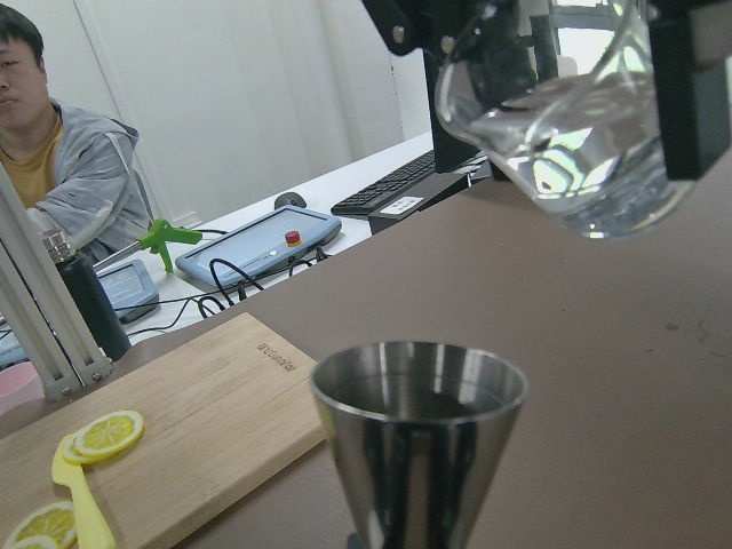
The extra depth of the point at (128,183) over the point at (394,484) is 1138 mm.
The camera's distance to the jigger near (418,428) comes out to 97 mm.
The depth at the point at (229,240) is 1138 mm.
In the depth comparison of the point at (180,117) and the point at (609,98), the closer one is the point at (609,98).
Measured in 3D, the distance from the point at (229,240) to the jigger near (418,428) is 1089 mm.
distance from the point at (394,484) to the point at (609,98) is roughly 100 mm
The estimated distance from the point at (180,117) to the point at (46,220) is 1501 mm.
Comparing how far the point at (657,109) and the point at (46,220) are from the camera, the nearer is the point at (657,109).
